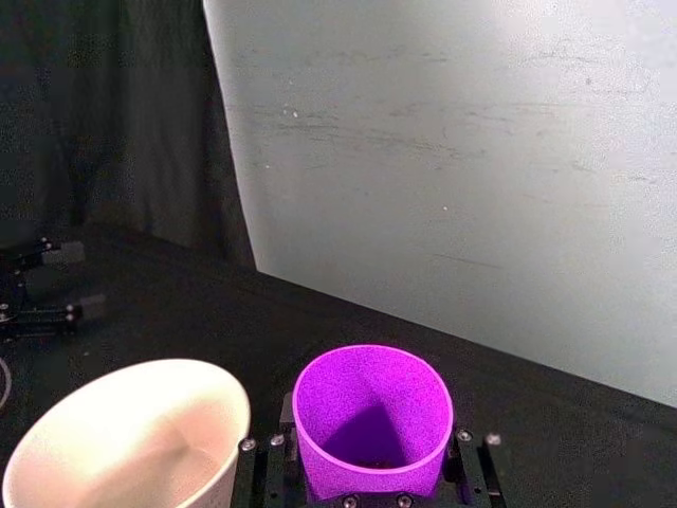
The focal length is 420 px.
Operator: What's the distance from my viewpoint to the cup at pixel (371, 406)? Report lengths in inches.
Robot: 6.5 inches
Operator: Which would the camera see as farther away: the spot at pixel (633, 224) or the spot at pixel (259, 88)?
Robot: The spot at pixel (259, 88)
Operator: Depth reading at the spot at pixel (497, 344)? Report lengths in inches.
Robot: 30.5 inches
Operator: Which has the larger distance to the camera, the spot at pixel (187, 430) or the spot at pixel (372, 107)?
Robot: The spot at pixel (372, 107)
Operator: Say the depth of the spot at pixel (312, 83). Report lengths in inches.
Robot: 31.0 inches
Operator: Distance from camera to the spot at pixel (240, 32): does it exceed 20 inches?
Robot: Yes
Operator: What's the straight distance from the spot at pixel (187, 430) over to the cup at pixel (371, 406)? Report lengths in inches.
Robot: 8.4 inches
